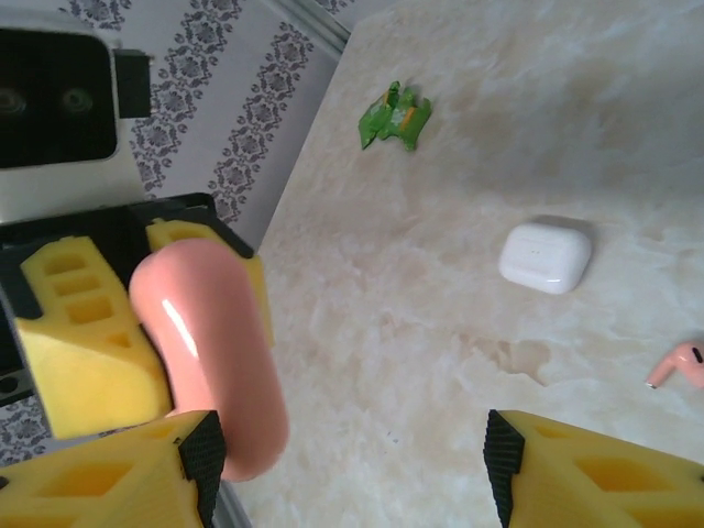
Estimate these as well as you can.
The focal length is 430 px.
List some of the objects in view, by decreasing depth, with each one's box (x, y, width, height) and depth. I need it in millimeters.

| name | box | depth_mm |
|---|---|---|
| green plastic toy | [359, 81, 73, 70] | 495 |
| white earbud case | [499, 222, 93, 73] | 278 |
| pink earbud | [646, 342, 58, 46] | 211 |

